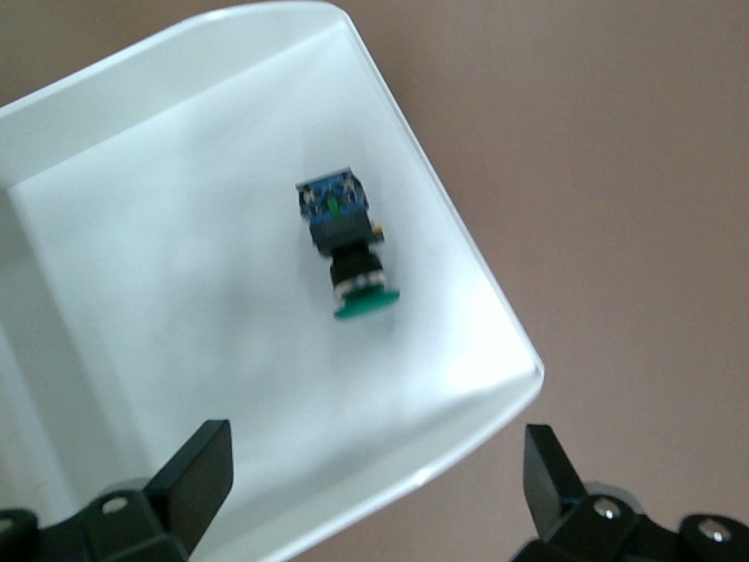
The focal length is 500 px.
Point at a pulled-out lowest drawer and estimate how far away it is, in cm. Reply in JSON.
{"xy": [156, 267], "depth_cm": 32.0}
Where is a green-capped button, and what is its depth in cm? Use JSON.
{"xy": [346, 249], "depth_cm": 29.0}
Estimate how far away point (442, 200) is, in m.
0.321
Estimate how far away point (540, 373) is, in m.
0.302
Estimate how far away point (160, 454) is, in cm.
30.8
